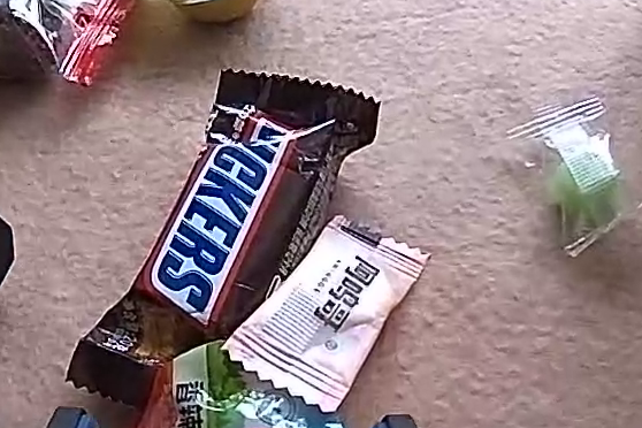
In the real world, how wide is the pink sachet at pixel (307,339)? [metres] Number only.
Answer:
0.020
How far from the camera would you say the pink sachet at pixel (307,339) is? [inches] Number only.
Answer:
4.9
